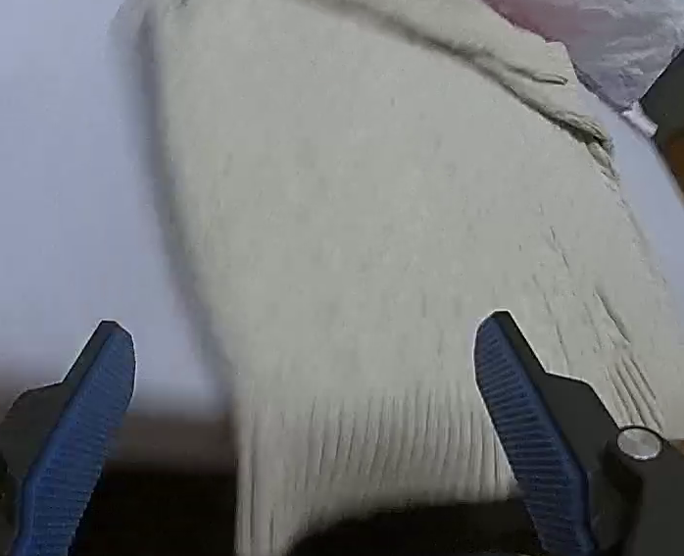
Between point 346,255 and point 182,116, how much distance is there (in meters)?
0.079

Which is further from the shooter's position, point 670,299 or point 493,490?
point 670,299

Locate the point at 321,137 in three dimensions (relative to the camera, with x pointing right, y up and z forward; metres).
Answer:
(-0.008, 0.060, 0.255)

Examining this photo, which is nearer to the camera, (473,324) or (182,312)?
(182,312)

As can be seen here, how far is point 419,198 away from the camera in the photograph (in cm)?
28.1

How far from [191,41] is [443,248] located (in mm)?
142

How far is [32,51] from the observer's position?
0.579 feet

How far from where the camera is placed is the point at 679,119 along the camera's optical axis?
171.3cm

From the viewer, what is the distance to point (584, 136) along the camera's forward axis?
0.522 m

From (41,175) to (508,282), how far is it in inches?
8.60

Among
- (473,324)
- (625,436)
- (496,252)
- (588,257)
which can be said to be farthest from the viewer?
(588,257)

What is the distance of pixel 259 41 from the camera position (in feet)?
0.865

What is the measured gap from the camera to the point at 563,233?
374mm

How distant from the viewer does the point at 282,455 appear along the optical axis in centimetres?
16.8

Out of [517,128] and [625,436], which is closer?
[625,436]

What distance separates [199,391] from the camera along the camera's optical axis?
16.1 cm

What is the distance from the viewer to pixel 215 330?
17.3cm

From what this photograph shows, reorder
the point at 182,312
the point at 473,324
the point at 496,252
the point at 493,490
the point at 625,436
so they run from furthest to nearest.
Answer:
the point at 496,252 > the point at 473,324 > the point at 493,490 > the point at 182,312 > the point at 625,436

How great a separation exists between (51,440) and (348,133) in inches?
8.62

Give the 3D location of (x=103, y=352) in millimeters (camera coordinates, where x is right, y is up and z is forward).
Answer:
(-41, -14, 100)

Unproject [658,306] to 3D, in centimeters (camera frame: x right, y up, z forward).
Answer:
(24.9, -3.1, 43.4)

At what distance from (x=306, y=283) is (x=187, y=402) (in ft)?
0.213

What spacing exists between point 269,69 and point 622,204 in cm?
38.7
